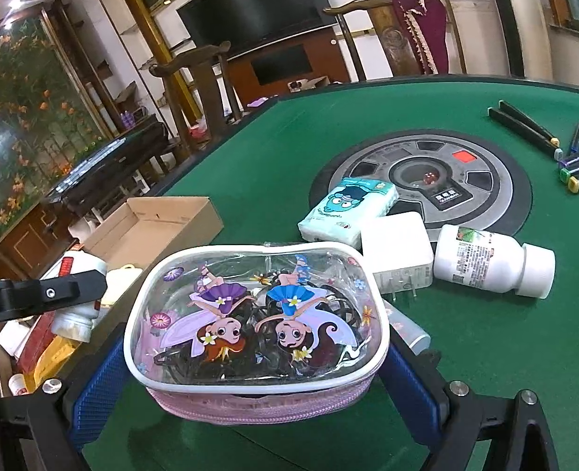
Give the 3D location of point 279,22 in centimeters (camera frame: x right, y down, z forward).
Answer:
(-1.7, -162.7, 176.3)

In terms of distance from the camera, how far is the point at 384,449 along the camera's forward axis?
0.345 ft

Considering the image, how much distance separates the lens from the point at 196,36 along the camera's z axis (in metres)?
2.02

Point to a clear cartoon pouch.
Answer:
[258,318]

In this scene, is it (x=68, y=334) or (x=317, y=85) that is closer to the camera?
(x=68, y=334)

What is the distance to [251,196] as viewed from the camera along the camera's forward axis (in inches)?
13.42

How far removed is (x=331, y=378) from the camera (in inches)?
3.13

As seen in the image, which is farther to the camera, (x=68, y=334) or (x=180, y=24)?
(x=180, y=24)

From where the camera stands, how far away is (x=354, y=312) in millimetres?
99

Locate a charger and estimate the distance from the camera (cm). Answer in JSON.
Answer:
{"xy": [396, 251], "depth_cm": 17.1}

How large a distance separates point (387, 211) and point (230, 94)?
0.99m

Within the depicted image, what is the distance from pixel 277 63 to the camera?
2114 mm

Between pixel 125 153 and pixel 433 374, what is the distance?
1856 mm

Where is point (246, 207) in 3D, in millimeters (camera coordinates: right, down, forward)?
(-49, -32, 324)

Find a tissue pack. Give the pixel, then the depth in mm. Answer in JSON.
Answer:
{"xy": [346, 212], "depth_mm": 224}

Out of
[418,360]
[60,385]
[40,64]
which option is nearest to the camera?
[60,385]

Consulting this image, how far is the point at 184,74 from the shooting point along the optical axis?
2478 millimetres

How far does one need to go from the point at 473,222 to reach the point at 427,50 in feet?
3.56

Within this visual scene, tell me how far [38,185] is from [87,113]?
3.346 feet

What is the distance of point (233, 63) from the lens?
87.65 inches
